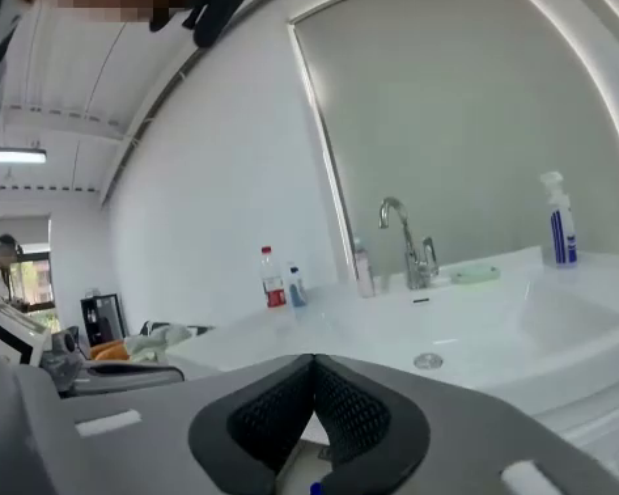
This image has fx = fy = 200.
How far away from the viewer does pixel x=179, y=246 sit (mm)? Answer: roughly 1214mm
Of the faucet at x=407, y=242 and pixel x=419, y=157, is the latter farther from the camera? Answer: yep
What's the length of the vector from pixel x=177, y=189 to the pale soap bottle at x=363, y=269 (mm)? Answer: roughly 1350mm
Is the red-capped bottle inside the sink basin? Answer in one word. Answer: No
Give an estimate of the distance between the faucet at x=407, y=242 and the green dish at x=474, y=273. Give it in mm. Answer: roughly 197mm
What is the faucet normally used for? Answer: dispensing water
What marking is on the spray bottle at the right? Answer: dark blue vertical stripes
